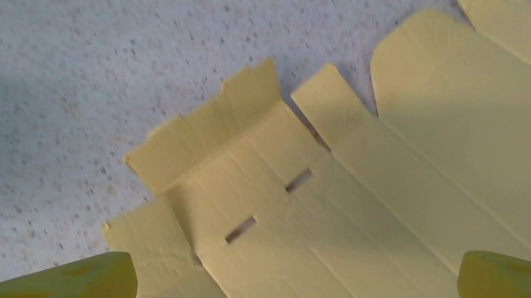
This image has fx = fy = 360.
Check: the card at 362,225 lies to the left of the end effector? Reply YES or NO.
NO.

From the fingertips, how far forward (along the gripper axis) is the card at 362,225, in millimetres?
97 mm.

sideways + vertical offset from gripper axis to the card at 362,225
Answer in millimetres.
Right: 40 mm, then down: 67 mm.

